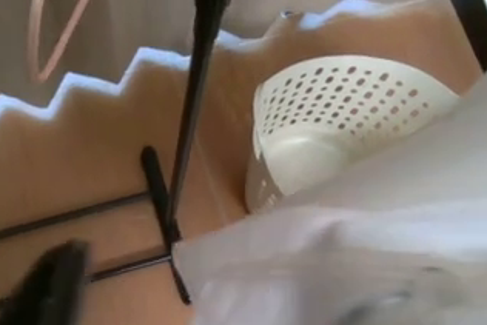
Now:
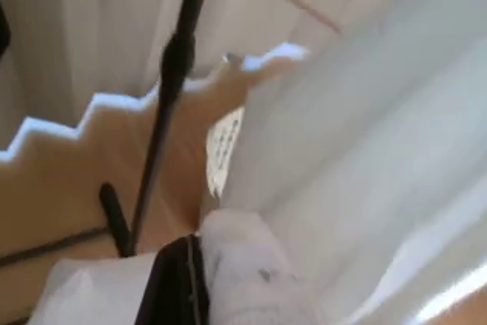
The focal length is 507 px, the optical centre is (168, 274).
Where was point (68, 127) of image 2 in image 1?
[110, 83]
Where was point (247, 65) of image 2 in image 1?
[307, 22]
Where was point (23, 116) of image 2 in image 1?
[64, 71]
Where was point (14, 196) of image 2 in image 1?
[53, 156]
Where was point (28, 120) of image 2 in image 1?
[69, 76]
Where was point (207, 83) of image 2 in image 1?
[261, 42]
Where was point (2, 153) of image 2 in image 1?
[42, 110]
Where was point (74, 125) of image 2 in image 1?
[116, 82]
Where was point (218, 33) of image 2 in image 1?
out of view
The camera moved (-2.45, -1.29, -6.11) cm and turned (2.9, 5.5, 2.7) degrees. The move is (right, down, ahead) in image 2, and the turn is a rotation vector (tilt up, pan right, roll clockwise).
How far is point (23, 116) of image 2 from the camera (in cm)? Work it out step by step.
Match in image 1: (64, 71)
Lens distortion: small
Without the rotation = (64, 71) rotated by (-2.9, -5.5, -2.7) degrees = (6, 102)
Disparity in x = 6 − 23 = -17 px
Pixels from centre = 6 − 168 = -162 px
Depth = (focal length × move right − pixels from centre × move ahead) ÷ disparity = (507 × (-2.45) − (-162) × (-6.11)) ÷ (-17) = (-1242.15 − 989.82) ÷ (-17) = -2231.97 ÷ (-17) = 131.3 cm
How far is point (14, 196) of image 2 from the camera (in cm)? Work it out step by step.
Match in image 1: (53, 156)
Lens distortion: small
Without the rotation = (53, 156) rotated by (-2.9, -5.5, -2.7) degrees = (-3, 187)
Disparity in x = -3 − 14 = -17 px
Pixels from centre = -3 − 168 = -171 px
Depth = (focal length × move right − pixels from centre × move ahead) ÷ disparity = (507 × (-2.45) − (-171) × (-6.11)) ÷ (-17) = (-1242.15 − 1044.81) ÷ (-17) = -2286.96 ÷ (-17) = 134.5 cm
